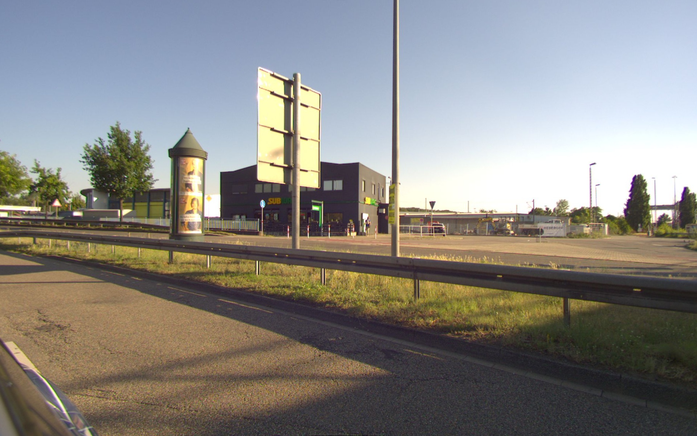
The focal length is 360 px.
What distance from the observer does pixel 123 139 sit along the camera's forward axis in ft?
112

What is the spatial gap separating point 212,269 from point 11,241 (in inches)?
741

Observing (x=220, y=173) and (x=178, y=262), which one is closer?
(x=178, y=262)

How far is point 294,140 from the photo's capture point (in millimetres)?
10548

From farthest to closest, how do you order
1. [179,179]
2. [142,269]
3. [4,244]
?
[4,244]
[179,179]
[142,269]

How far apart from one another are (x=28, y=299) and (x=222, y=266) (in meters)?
4.23

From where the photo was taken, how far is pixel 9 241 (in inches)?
741

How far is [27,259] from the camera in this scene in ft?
44.2

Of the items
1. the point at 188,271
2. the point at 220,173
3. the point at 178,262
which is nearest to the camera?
the point at 188,271

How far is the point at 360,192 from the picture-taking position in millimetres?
37510

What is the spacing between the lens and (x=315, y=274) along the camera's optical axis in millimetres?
8529

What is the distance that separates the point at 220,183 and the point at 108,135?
12491mm

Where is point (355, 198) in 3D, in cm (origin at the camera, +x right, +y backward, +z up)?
(127, -3731, 178)

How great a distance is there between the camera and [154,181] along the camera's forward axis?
35.9 metres

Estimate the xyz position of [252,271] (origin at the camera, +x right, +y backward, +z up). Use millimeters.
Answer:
(-2216, -8828, -1305)

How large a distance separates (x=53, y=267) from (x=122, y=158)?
25.7m

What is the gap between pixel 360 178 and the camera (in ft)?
123

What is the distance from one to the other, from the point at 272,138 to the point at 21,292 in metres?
6.53

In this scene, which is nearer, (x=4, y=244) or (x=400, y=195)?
(x=400, y=195)

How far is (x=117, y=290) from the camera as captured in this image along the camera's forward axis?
7.70 meters

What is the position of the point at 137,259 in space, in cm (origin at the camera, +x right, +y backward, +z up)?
(-658, -1159, -133)

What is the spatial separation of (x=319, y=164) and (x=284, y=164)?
149 cm
